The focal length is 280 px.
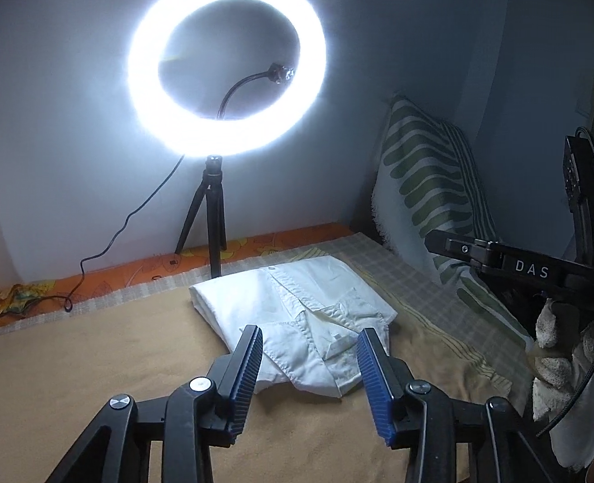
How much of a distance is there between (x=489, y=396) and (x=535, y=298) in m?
0.525

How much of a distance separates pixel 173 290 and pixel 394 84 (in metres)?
0.733

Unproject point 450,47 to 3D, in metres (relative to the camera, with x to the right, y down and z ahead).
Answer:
(0.531, -0.706, 0.700)

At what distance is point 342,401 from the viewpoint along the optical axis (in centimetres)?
29.2

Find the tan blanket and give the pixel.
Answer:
(77,380)

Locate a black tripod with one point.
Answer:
(211, 222)

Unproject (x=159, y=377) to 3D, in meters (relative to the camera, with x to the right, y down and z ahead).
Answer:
(-0.162, 0.155, 0.267)

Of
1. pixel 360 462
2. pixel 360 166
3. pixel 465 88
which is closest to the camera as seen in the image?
pixel 360 462

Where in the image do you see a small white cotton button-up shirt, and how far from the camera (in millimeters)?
(298, 308), 385 millimeters

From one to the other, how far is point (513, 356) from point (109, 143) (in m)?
0.822

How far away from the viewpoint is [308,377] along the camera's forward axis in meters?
0.289

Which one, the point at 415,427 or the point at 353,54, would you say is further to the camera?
the point at 353,54

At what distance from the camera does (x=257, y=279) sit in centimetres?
41.5

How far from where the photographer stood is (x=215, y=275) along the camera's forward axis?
1.460ft

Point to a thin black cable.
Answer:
(118, 234)

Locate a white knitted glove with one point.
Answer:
(589, 409)

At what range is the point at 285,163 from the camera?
1.899ft

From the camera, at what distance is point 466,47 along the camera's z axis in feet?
2.489

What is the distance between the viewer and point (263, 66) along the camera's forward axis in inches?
14.79

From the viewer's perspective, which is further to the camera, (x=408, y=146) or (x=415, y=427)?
(x=408, y=146)

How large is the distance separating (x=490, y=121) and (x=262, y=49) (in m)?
1.113

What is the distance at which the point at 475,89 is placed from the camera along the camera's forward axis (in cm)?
86.6
